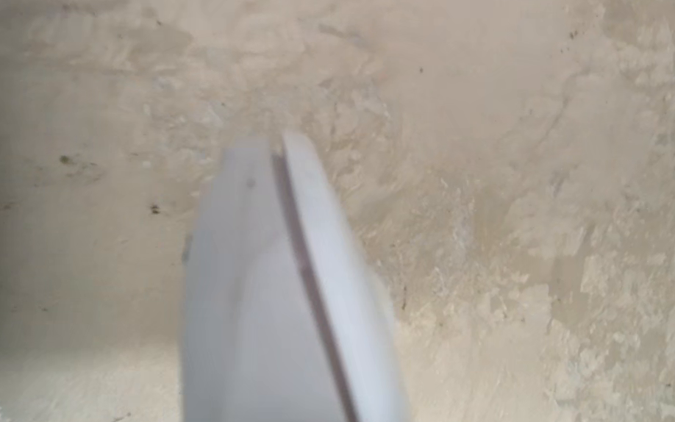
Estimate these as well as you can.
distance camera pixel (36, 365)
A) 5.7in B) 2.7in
A

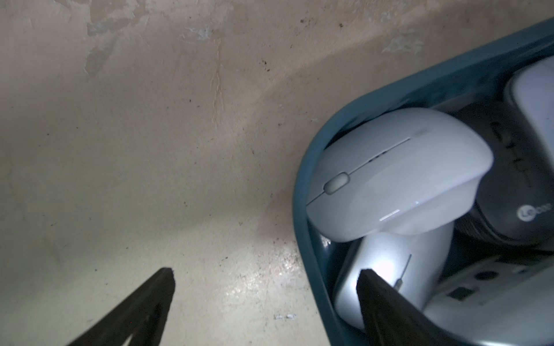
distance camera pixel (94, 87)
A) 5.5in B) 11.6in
A

